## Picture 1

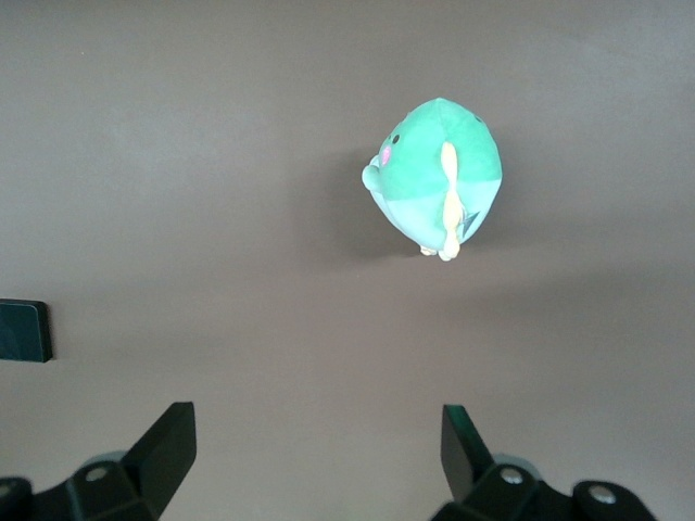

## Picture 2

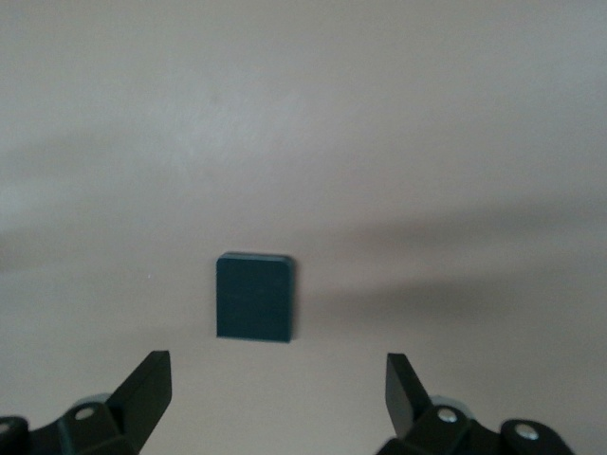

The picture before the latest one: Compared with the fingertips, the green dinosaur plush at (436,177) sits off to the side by 0.079 m to the right.
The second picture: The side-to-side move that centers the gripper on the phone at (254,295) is 0.035 m to the left.
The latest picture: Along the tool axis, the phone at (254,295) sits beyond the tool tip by 0.178 m.
